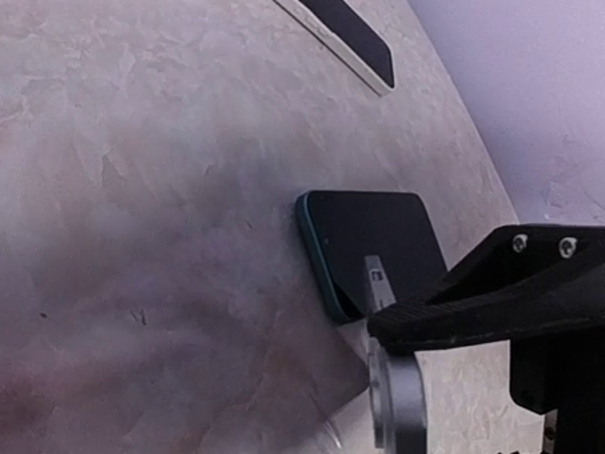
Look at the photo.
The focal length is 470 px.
At what distance from the camera does the spot at (67, 375) appear?
~13.1 centimetres.

At what distance from the camera does the spot at (274, 92) appear?
~27.4 centimetres.

At what distance from the camera does the spot at (326, 54) appear?
~34.8 centimetres.

At what distance from the camera does the spot at (506, 139) appear?
~64.5 centimetres.

At what distance from the camera does the spot at (90, 277) appear?
~15.0 centimetres.

At what distance from the camera does the spot at (325, 139) appear?
~29.4 centimetres.

Give the depth of the spot at (36, 212) relative to the camera.
~14.3 centimetres.

